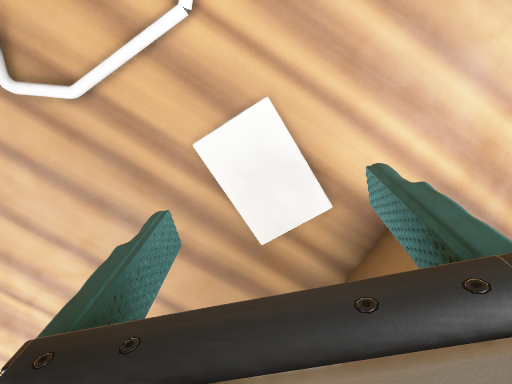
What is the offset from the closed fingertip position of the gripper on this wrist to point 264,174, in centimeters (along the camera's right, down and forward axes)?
(-0.1, -2.1, 4.0)

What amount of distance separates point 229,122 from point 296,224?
0.284 feet

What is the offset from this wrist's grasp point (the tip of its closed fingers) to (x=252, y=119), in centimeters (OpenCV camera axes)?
(-0.9, -5.6, 2.8)

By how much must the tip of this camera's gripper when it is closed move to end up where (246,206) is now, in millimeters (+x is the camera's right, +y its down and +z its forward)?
(-14, 1, 49)

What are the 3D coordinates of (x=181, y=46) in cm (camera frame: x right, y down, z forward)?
(-4.6, -9.0, 20.3)

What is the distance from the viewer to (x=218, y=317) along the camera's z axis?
7.2 centimetres

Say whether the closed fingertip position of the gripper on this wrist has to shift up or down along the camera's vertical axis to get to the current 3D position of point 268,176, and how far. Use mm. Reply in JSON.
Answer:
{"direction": "up", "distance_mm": 20}

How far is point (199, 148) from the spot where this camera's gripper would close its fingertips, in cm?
6.9

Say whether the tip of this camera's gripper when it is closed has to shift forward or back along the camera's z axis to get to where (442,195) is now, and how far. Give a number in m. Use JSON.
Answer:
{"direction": "back", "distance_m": 0.063}

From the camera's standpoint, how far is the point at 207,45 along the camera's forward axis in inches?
7.95

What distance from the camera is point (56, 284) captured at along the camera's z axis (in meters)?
0.267

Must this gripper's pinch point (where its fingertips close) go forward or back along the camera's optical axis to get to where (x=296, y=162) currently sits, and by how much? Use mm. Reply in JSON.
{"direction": "forward", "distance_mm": 37}

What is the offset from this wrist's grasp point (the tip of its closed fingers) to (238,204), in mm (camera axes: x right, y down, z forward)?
(-20, 0, 49)

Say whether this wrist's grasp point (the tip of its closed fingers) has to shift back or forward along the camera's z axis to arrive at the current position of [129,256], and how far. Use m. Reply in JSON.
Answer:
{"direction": "back", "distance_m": 0.045}

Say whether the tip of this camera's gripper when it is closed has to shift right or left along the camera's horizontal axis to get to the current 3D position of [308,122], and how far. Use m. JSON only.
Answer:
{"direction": "right", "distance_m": 0.027}

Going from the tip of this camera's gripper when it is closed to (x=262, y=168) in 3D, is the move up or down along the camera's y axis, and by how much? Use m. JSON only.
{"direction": "up", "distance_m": 0.025}

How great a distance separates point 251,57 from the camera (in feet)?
0.667

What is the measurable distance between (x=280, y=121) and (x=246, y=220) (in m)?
0.075

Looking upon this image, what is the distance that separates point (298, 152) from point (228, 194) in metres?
0.057

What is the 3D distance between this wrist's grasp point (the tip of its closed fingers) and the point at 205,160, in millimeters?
64
